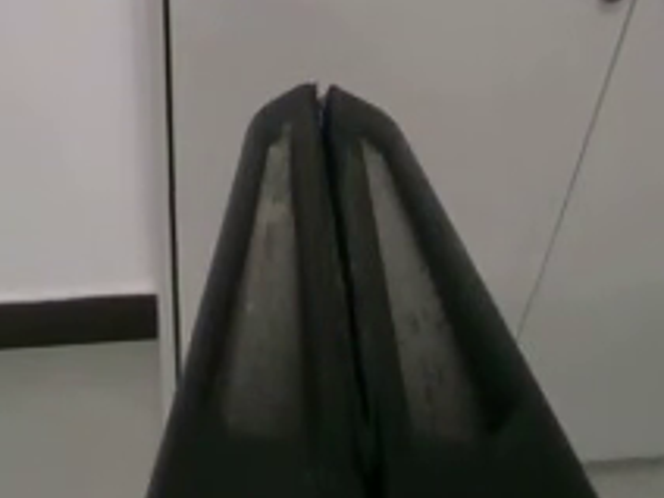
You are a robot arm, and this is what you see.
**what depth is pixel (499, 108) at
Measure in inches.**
~21.2 inches.

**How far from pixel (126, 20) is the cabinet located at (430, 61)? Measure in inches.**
~13.0 inches.

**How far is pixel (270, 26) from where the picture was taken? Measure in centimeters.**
~45.6 centimeters.

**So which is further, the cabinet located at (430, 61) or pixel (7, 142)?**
Pixel (7, 142).

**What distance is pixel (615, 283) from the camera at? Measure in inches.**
~27.1 inches.

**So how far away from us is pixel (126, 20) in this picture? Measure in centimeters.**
~75.1 centimeters.

